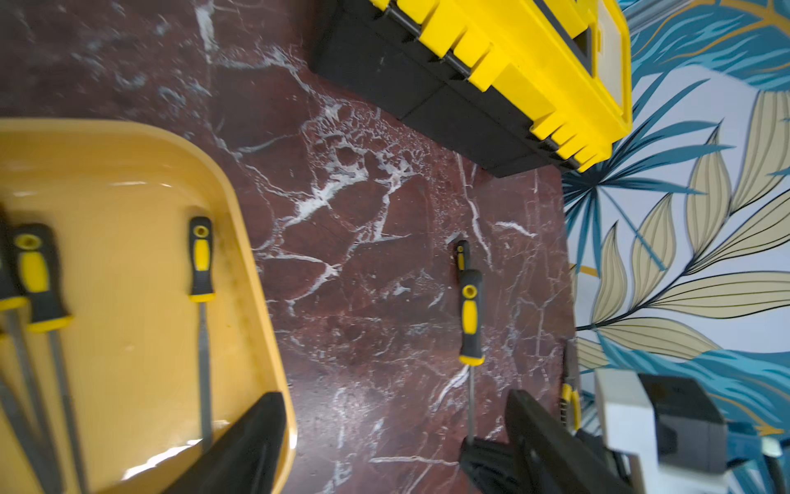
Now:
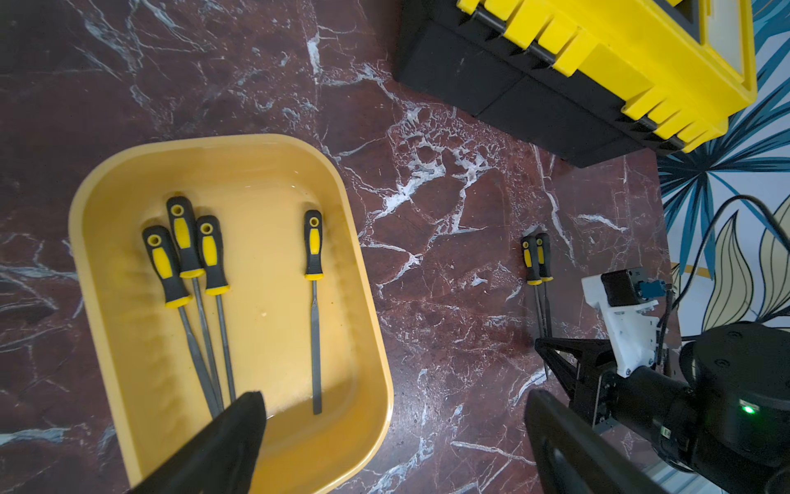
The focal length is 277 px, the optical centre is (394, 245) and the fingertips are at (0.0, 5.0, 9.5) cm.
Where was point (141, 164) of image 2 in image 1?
out of view
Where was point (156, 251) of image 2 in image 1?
out of view
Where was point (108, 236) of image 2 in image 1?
out of view
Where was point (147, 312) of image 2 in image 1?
out of view
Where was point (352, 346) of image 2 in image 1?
[252, 374]
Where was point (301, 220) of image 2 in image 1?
[184, 228]
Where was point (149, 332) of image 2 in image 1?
out of view
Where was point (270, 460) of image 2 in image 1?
out of view
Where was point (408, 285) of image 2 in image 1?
[324, 299]
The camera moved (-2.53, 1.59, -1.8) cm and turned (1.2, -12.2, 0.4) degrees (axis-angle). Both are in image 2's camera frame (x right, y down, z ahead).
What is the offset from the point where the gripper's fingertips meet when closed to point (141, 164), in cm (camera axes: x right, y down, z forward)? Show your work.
In image 1: out of view, so can't triangulate
Depth ≈ 17.8 cm
Right of the camera ≈ -16.3 cm
Down from the camera ≈ -4.9 cm
Offset = (right, down, depth) − fingertips = (-16.3, -4.9, 17.8) − (0.0, 5.0, 9.5) = (-16.3, -9.9, 8.3) cm
If I closed now, would that point be between the fingertips? no
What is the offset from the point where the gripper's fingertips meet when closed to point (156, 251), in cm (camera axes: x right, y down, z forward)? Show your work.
In image 1: out of view, so can't triangulate
Depth ≈ 20.9 cm
Right of the camera = (x − centre x) × depth / focal length = (156 − 394) × 20.9 / 277 = -18.0 cm
Down from the camera = (y − centre y) × depth / focal length = (251 − 245) × 20.9 / 277 = 0.5 cm
Offset = (right, down, depth) − fingertips = (-18.0, 0.5, 20.9) − (0.0, 5.0, 9.5) = (-18.0, -4.5, 11.4) cm
If I closed now, would that point be between the fingertips? no
